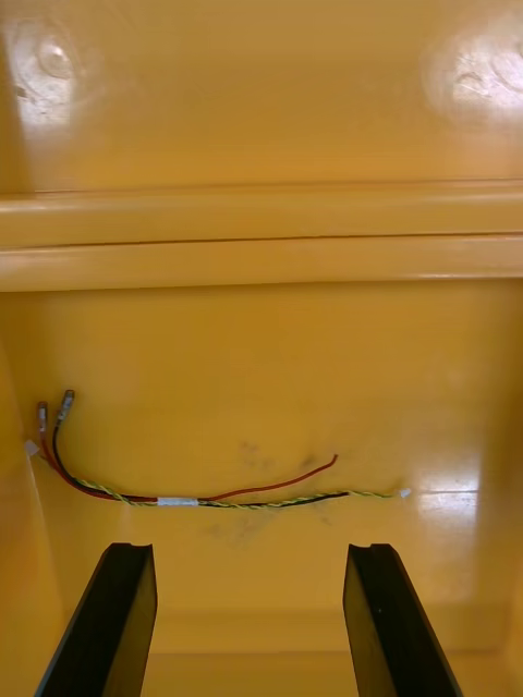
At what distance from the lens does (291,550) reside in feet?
0.88

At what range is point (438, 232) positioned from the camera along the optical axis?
14.5 cm

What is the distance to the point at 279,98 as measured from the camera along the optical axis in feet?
0.62

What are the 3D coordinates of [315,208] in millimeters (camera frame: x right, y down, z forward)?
(21, -46, 143)

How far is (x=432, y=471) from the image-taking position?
250 millimetres

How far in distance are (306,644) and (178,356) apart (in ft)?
0.73

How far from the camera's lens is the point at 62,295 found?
0.22 meters

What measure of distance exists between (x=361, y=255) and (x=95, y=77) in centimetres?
14.1

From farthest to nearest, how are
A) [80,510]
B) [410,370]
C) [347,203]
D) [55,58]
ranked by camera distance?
[80,510] → [410,370] → [55,58] → [347,203]

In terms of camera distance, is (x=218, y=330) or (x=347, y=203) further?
(x=218, y=330)

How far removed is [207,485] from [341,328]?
0.12m

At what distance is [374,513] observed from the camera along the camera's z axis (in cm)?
25.8

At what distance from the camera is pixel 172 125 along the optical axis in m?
0.19

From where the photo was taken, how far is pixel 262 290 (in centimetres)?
21.5

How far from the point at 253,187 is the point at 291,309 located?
61mm

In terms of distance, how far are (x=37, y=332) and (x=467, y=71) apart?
0.776ft

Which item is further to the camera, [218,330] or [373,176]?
[218,330]

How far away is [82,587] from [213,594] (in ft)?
0.28

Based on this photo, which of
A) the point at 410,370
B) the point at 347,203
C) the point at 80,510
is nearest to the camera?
the point at 347,203

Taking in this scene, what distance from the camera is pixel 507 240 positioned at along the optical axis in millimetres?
146

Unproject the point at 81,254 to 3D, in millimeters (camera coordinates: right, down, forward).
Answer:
(-59, -32, 147)

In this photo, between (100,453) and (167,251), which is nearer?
(167,251)

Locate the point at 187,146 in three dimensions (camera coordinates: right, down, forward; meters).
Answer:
(-0.029, -0.092, 0.194)
